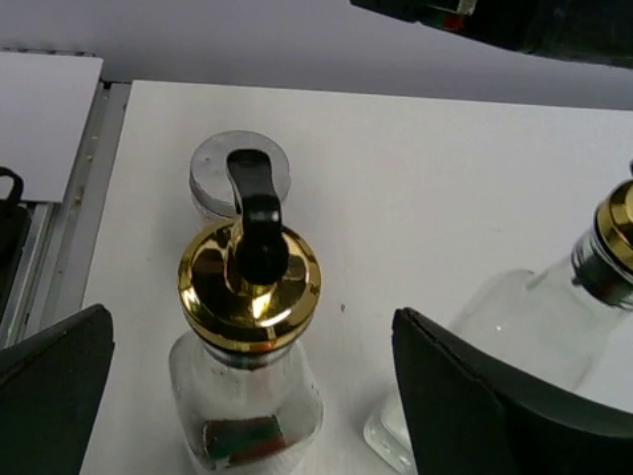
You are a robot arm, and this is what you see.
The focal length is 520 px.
So which is further, the spot at pixel (x=93, y=353) or the spot at pixel (x=299, y=41)? It's the spot at pixel (x=299, y=41).
Give me the range from the camera to the spot at pixel (x=380, y=267). (in inches) Round it. Roughly 18in.
How far into the scene is the spot at pixel (x=102, y=474), counting from the camera? (in inches) Round it. The depth is 13in.
Where along the depth axis is the spot at pixel (x=307, y=280), counting from the camera? (in inches) Round it. 5in or so.
